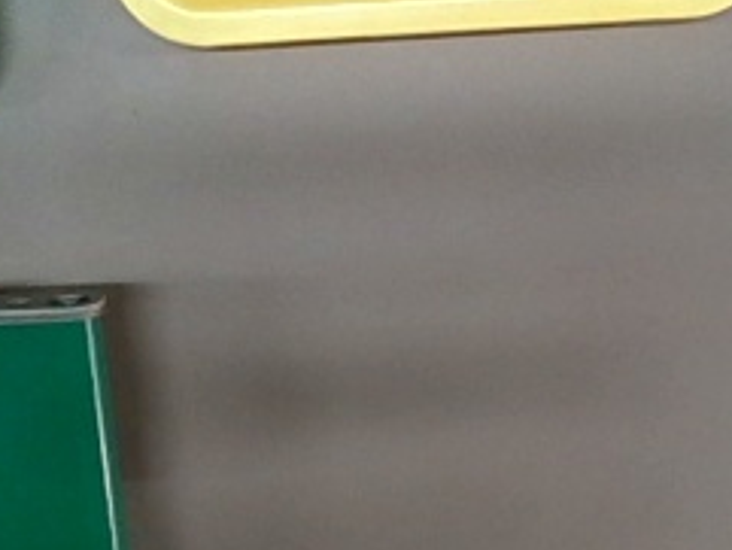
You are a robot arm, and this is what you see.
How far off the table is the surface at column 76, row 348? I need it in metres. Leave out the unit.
0.065
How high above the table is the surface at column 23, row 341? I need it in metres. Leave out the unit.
0.067
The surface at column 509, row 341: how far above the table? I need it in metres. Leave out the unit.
0.000
